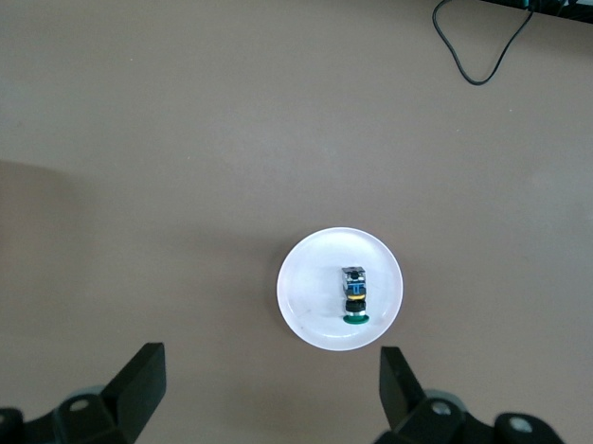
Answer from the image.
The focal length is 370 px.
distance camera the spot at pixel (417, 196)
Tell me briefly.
Roughly 22 inches from the viewpoint.
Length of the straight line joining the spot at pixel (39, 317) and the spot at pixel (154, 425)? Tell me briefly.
Best guess: 10 inches.
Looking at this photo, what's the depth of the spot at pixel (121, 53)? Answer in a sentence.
It's 21 inches away.
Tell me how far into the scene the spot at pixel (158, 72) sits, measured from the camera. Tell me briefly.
Maybe 21 inches.
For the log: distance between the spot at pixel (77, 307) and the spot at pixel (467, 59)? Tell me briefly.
Approximately 27 inches.
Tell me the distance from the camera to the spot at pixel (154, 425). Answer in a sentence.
Its depth is about 23 inches.
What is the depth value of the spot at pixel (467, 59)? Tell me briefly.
Close to 21 inches.
